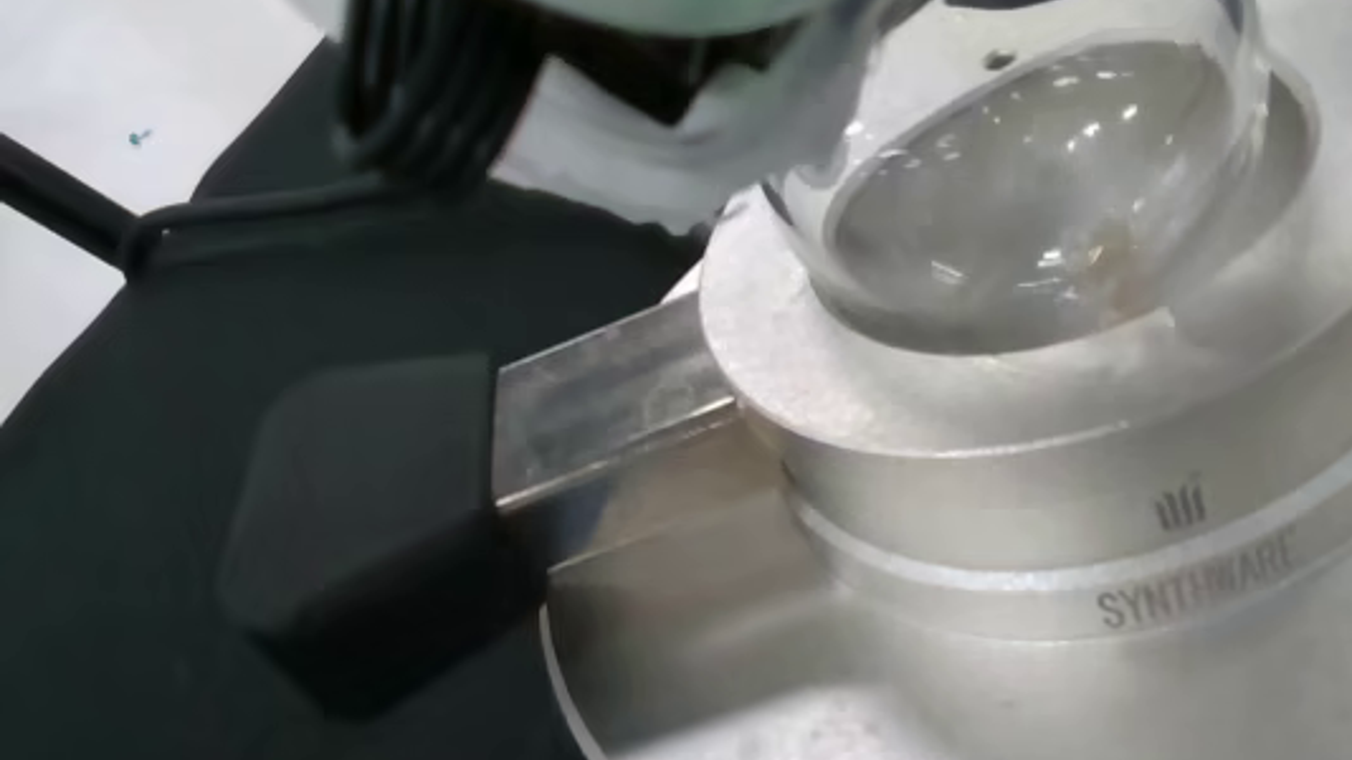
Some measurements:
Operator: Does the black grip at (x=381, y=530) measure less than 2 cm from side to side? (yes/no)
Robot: no
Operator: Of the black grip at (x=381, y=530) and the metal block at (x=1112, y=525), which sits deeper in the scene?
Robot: black grip
